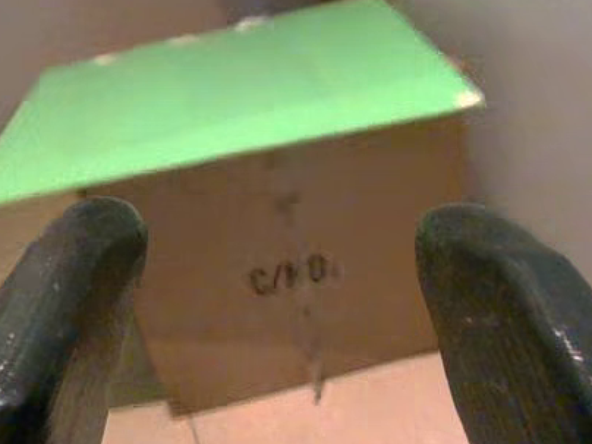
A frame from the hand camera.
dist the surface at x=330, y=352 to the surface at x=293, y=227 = 27.9 cm
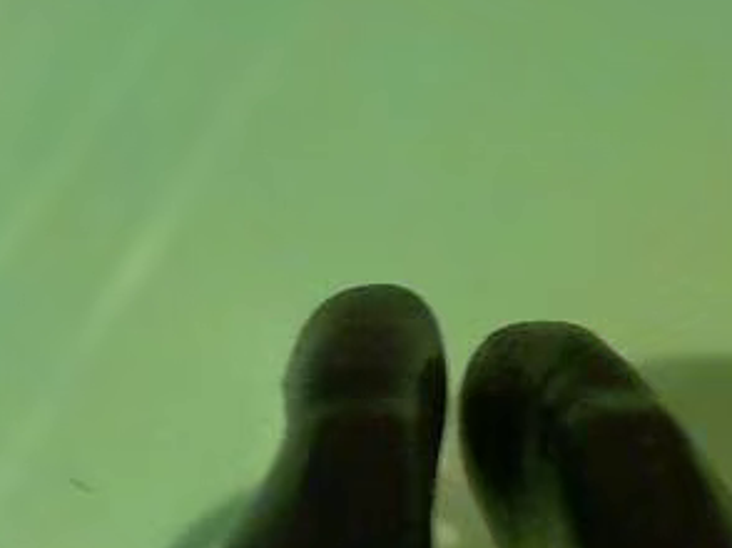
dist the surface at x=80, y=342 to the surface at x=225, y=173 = 3.8 cm
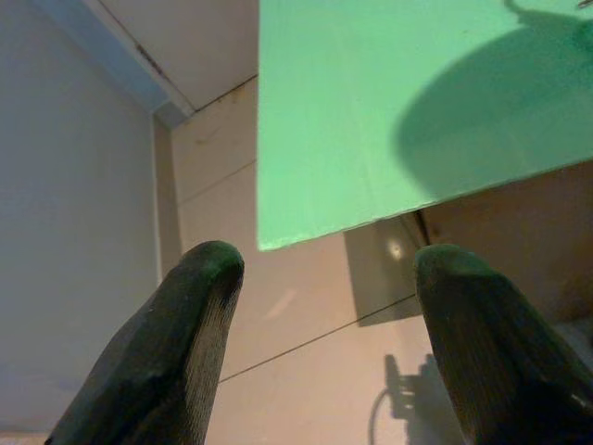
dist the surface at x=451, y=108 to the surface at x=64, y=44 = 102.1 cm
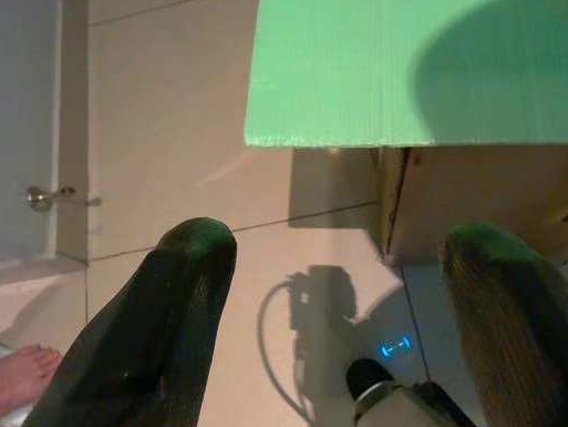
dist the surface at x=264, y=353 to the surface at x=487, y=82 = 58.1 cm
